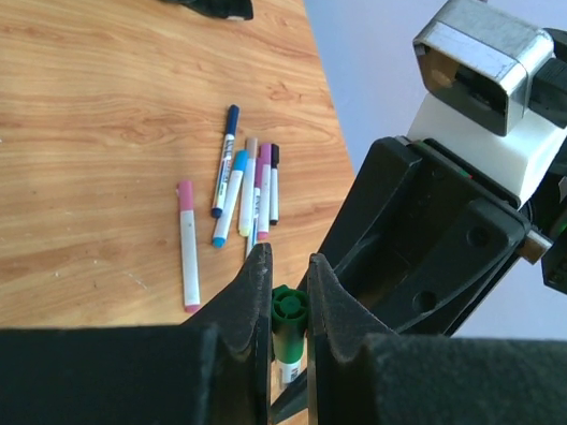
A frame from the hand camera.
Question: how far away is the point at [461, 248] from the camera in this shot
[m] Return JSON.
Answer: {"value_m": 0.156}

Question: Next: the point at [145, 123] or the point at [362, 4], which is closer to the camera? Return JSON.
Answer: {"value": "point at [145, 123]"}

Question: What depth would a depth sensor at the camera report for the point at [369, 23], in m? Return JSON.
Answer: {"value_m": 0.717}

Question: Tell me the distance from the viewpoint to the point at [71, 209]. [m] Return JSON.
Answer: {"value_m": 0.314}

Question: how far apart the point at [116, 316] and the point at [362, 4]
[m] Return JSON.
Answer: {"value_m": 0.650}

Question: What depth would a depth sensor at the camera report for the point at [112, 79], in m? Return JSON.
Answer: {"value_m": 0.372}

